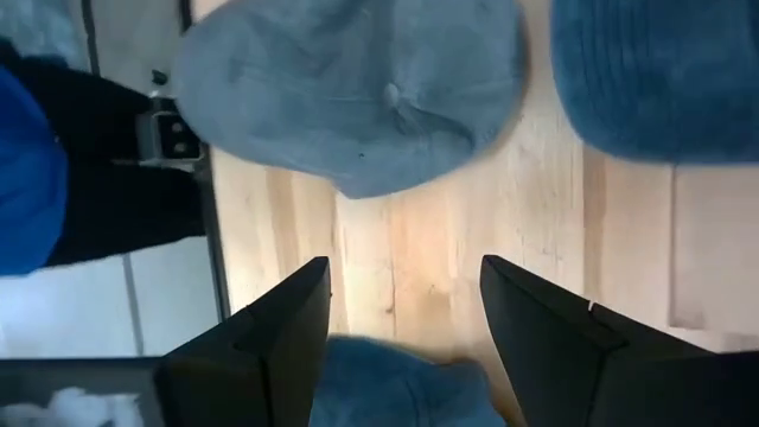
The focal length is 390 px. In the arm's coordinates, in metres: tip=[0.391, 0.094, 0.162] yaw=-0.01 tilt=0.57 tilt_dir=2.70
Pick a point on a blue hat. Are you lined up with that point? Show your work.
Blue hat: at (383, 389)
Spot straight below the gripper: (520, 210)
Error right in the image ≈ -0.083 m
Error up in the image ≈ -0.135 m
Image right, in the arm's axes = (cos(yaw), sin(yaw)) = (cos(-0.01), sin(-0.01)) = (1.000, -0.010)
Image up, in the arm's axes = (-sin(yaw), cos(yaw)) = (0.010, 1.000)
Move = error right × image right + error up × image up = -0.083 × (1.000, -0.010) + (-0.135) × (0.010, 1.000) = (-0.084, -0.134) m
Goal = tip + move = (0.391, 0.094) + (-0.084, -0.134) = (0.307, -0.040) m
Length of the move = √((-0.084)² + (-0.134)²) = 0.158 m
Lined up (within 0.02 m)? 0.158 ≥ 0.02, so no
